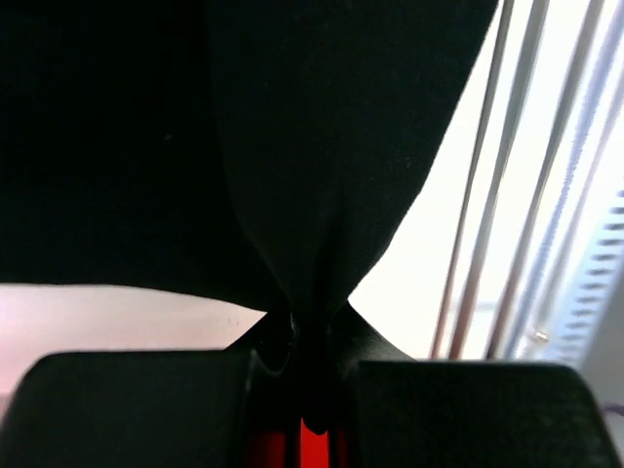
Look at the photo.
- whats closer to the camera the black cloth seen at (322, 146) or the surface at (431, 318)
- The black cloth seen at (322, 146).
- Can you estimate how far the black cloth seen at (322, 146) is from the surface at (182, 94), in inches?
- 2.4 inches.
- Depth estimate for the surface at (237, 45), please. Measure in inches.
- 5.8 inches.
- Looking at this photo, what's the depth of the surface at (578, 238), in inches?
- 9.3 inches.
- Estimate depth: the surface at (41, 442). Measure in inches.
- 1.2 inches.
